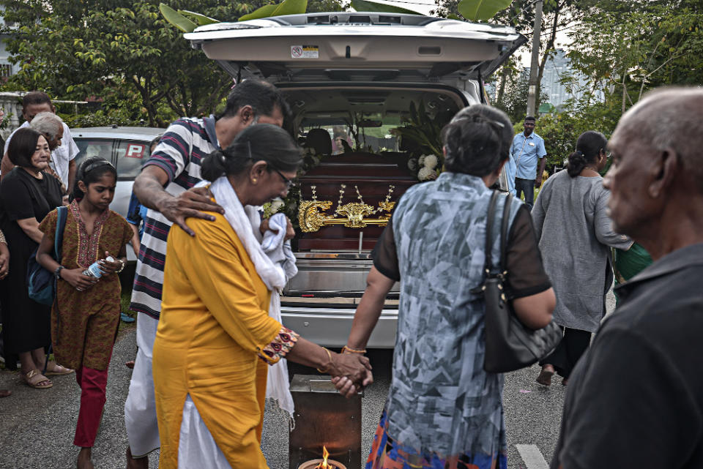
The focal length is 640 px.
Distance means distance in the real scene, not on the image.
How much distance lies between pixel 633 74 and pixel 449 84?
44.6 ft

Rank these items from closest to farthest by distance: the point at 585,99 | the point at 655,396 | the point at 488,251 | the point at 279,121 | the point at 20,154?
1. the point at 655,396
2. the point at 488,251
3. the point at 279,121
4. the point at 20,154
5. the point at 585,99

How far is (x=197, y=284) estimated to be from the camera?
2.07 metres

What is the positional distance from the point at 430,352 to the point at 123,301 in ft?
17.1

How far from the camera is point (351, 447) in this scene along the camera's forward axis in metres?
3.09

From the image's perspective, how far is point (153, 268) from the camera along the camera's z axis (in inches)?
106

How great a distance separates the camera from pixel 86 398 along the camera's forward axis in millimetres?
3195

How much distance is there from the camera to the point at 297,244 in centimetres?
539

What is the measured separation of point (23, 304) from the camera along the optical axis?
14.2 feet

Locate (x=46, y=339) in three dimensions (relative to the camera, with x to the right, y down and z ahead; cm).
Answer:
(-211, 72, 440)

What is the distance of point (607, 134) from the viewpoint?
53.0 feet

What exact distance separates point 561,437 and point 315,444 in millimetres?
2087

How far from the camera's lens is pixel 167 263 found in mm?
2182

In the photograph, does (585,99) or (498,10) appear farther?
(585,99)

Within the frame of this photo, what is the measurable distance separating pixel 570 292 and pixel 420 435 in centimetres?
263

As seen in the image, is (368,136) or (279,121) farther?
(368,136)

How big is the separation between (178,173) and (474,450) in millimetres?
1700

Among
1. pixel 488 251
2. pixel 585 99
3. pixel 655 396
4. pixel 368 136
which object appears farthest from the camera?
pixel 585 99

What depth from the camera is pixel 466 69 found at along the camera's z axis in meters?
4.35

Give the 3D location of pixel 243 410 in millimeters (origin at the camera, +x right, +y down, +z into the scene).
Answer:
(-371, 604, 2184)

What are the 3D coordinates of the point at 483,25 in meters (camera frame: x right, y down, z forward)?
(0.78, -1.23, 3.73)

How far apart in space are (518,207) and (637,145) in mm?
903

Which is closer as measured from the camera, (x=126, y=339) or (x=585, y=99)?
(x=126, y=339)
